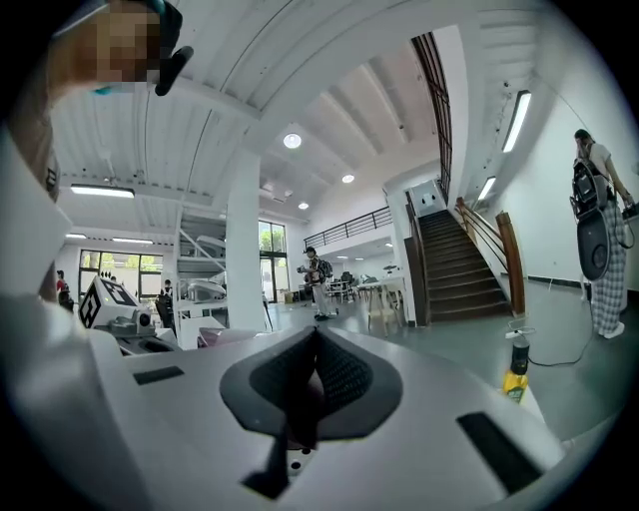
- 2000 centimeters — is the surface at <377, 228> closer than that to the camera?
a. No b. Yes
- b.
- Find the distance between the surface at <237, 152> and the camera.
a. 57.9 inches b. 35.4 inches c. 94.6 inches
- a.
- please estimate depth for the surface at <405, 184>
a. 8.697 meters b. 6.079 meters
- b.
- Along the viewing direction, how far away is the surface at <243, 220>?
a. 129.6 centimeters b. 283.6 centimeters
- a.
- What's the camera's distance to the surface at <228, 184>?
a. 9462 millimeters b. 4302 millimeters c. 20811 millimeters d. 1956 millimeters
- d.
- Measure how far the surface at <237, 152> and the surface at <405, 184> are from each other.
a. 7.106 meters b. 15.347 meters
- a.
